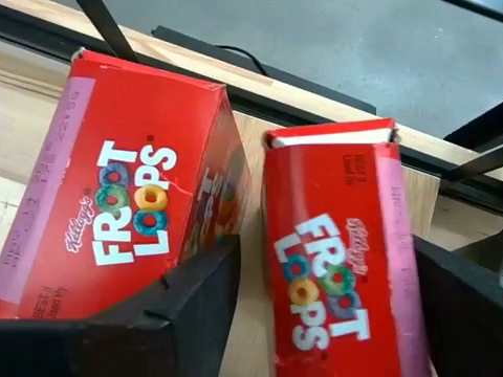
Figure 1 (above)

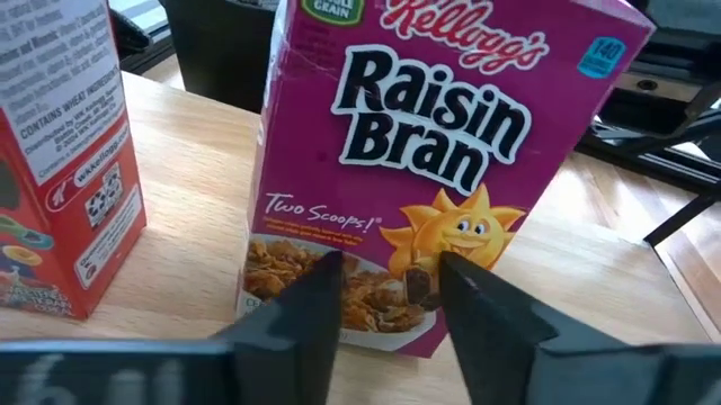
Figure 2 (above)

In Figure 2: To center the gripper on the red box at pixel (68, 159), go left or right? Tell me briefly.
The red box at pixel (68, 159)? left.

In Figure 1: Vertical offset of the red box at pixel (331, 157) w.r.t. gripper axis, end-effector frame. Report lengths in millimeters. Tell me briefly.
Should be 33 mm up.

